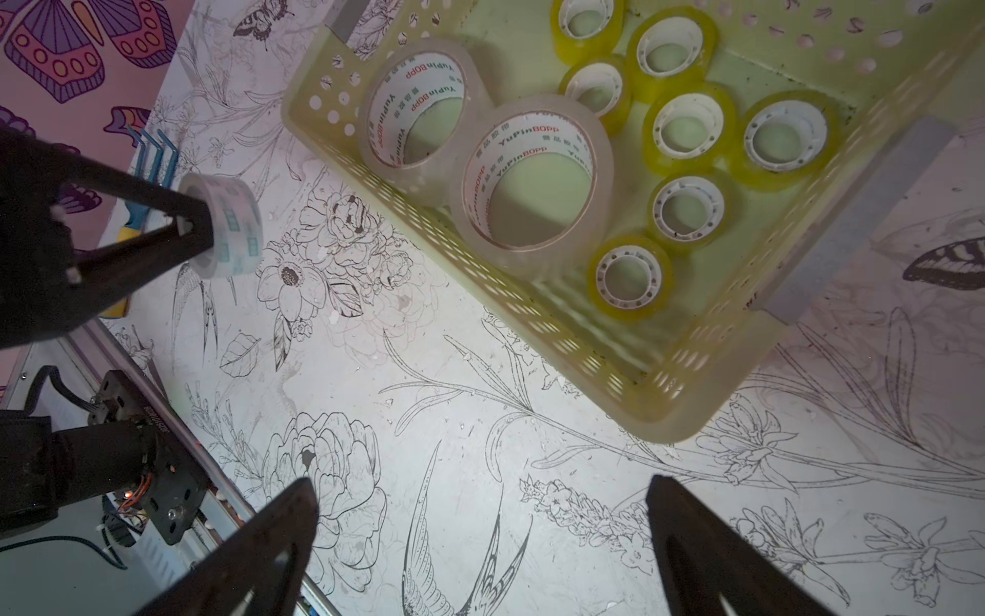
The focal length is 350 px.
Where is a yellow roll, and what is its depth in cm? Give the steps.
Position in the image: (596, 43)
Edges: (551, 32), (621, 32)
Apparent span = 621 − 551 = 70 px
Actual span ≈ 4.6 cm
Depth = focal length × actual span ÷ apparent span = 350 × 4.6 ÷ 70 = 23.0 cm
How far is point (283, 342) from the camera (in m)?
0.320
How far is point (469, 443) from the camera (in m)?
0.250
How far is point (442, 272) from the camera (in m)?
0.271
